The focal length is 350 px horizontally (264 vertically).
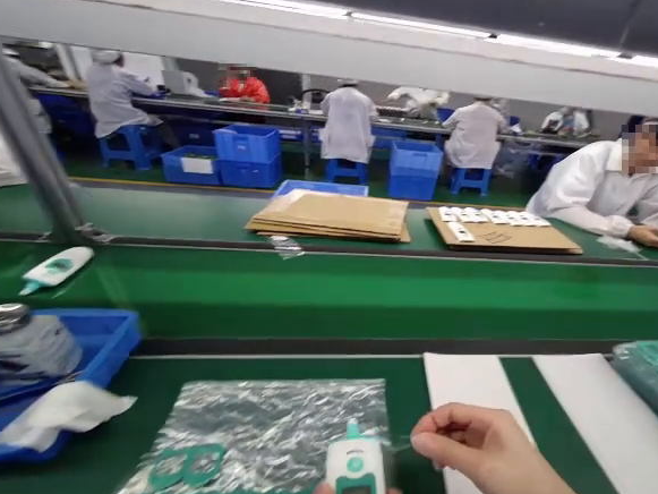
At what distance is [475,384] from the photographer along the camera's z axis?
1.475 ft

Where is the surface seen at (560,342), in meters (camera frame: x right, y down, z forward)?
(0.359, 0.201, 0.490)

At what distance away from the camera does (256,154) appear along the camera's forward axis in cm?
320.8

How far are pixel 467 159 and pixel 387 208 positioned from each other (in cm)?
243.5

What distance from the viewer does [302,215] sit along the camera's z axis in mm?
918

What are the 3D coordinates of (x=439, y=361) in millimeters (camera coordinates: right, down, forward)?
(158, 218, 485)

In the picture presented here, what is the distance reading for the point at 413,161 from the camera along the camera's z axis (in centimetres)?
304.5

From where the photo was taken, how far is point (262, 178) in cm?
339.3

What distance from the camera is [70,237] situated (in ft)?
2.800

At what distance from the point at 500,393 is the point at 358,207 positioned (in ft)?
2.276

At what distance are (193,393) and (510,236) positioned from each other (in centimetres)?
79.6

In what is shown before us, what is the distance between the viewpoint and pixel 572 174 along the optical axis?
3.545 feet

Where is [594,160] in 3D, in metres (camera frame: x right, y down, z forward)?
(0.892, -0.391, 1.032)

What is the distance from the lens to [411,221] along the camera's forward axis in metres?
0.991

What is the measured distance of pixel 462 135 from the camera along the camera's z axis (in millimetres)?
3172
